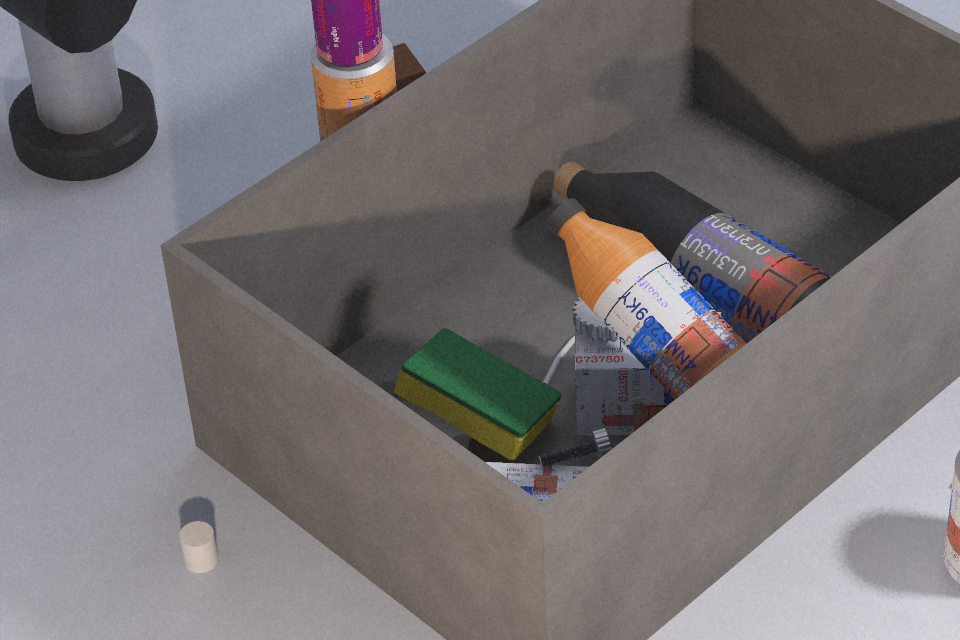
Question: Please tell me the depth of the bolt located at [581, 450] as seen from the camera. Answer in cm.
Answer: 195 cm.

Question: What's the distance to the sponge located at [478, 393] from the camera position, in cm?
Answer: 203 cm.

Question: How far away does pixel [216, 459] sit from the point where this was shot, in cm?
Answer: 206 cm.

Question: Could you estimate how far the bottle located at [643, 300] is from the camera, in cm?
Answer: 192 cm.

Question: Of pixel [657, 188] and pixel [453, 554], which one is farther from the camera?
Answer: Pixel [657, 188].

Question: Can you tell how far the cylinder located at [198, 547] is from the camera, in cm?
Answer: 196 cm.

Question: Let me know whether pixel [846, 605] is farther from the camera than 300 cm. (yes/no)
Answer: No.

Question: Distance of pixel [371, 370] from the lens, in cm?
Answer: 213 cm.

